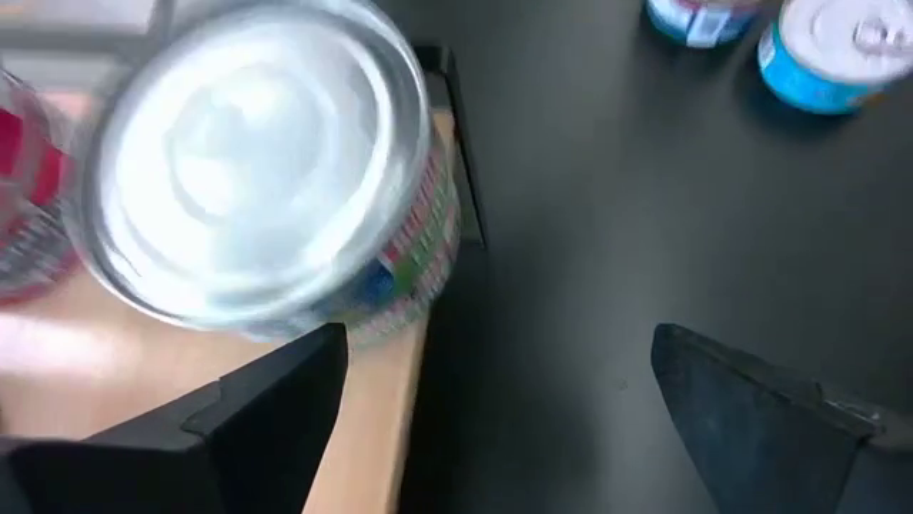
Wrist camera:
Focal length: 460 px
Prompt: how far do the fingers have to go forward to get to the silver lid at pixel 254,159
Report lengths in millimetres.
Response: 8 mm

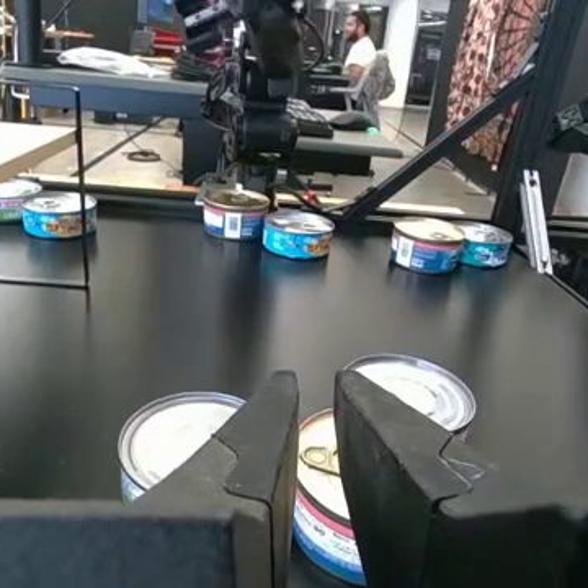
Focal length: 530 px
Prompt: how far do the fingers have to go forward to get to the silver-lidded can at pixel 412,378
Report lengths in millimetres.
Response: 215 mm

